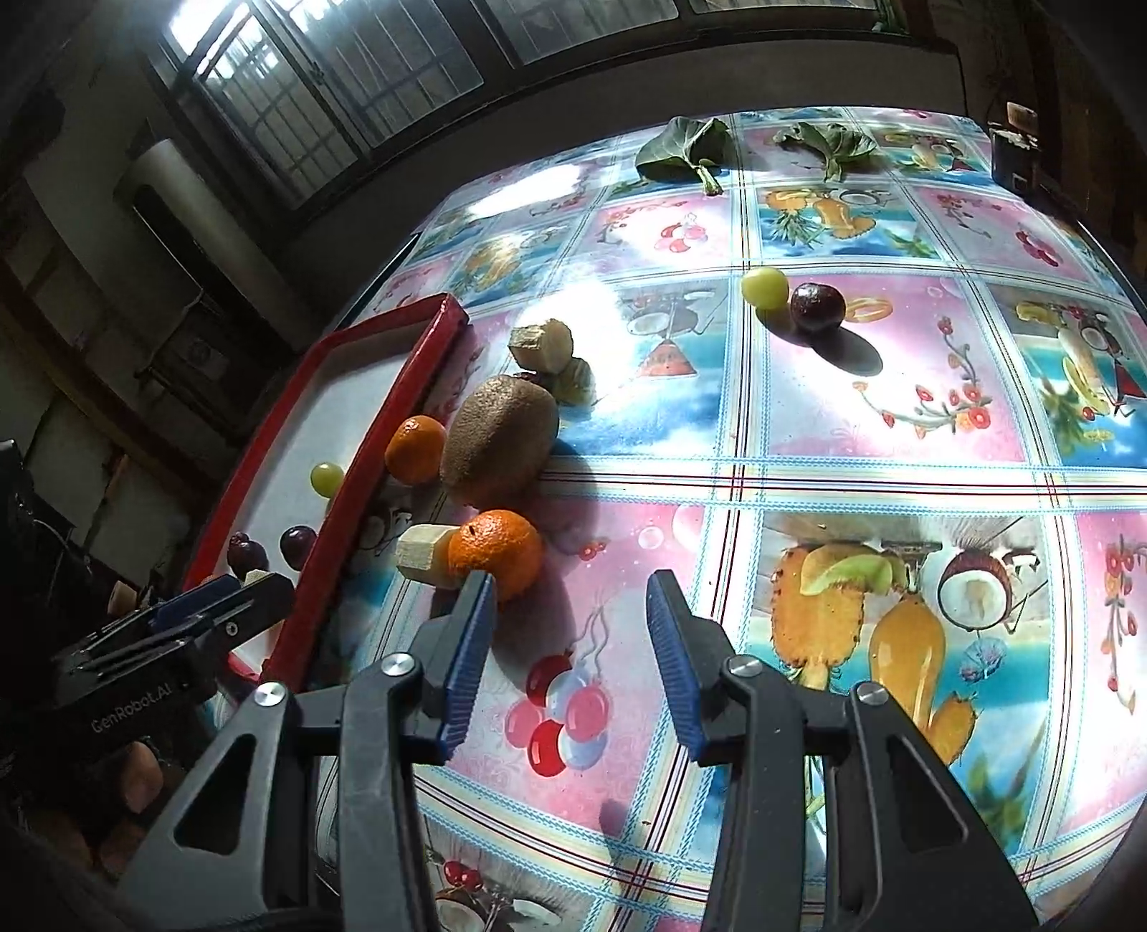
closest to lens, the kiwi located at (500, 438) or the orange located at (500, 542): orange
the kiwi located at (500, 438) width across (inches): 1.7
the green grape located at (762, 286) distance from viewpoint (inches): 7.4
